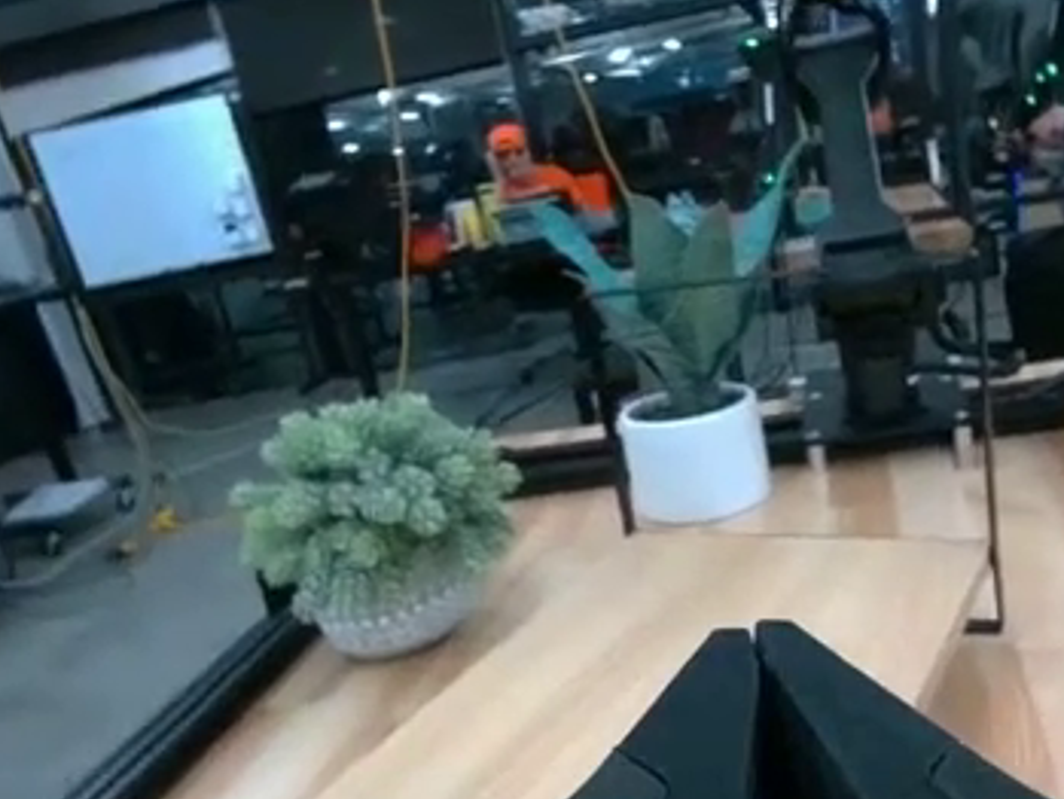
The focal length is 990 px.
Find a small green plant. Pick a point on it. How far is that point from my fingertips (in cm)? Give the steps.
Where the fingertips would meet: pixel (747, 669), depth ~ 11.0 cm
Small green plant: pixel (379, 519), depth ~ 49.6 cm
Ahead = object depth - fingertip depth = 49.6 - 11.0 = 38.6 cm
Right of the fingertips ~ -14.9 cm
Down from the fingertips ~ -0.7 cm
Total distance = sqrt(ahead**2 + right**2 + down**2) = sqrt(38.6**2 + (-14.9)**2 + (-0.7)**2) = 41.4 cm
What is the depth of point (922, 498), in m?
0.635
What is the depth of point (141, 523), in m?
4.171
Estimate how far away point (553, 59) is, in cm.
413.2
